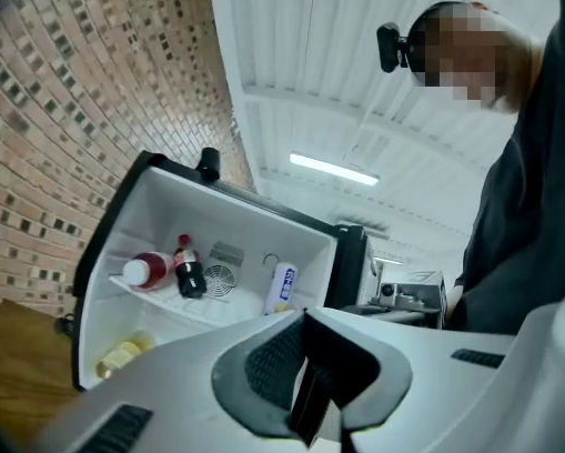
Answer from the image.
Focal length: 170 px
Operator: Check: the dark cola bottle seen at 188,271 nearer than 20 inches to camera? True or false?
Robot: true
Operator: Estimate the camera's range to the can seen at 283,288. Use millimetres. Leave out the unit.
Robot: 363
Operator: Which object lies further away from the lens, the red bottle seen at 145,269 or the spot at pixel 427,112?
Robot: spot at pixel 427,112
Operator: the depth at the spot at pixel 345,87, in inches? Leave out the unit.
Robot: 54.9
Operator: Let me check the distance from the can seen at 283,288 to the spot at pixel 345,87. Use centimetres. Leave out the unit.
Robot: 203.3
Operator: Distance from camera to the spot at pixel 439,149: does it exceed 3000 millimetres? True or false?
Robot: false
